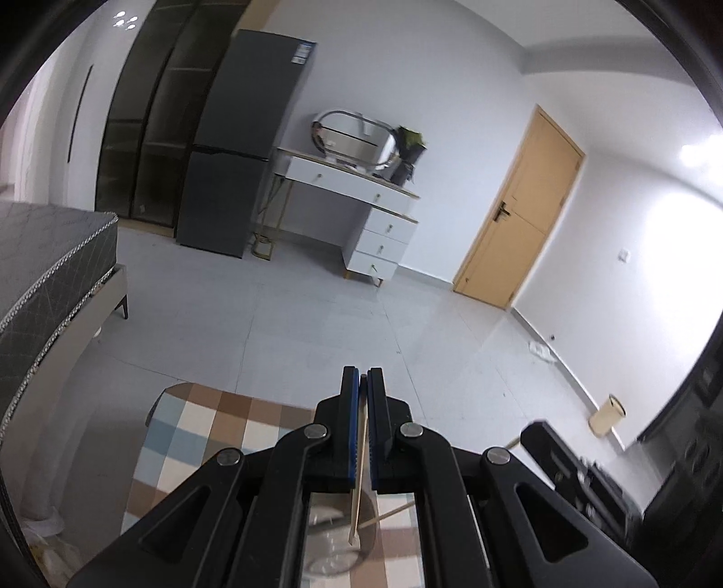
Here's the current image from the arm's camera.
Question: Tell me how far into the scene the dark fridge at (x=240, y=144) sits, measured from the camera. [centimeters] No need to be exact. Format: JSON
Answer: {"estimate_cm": 125}

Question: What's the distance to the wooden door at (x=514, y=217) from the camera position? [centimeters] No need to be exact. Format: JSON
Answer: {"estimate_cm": 239}

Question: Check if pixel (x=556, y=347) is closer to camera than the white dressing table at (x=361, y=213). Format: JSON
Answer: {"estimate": false}

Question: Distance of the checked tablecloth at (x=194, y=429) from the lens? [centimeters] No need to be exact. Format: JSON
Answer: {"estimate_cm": 40}

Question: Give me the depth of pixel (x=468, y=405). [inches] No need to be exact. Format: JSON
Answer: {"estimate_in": 52}

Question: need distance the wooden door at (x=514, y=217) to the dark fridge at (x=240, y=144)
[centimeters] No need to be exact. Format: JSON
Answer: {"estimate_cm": 249}

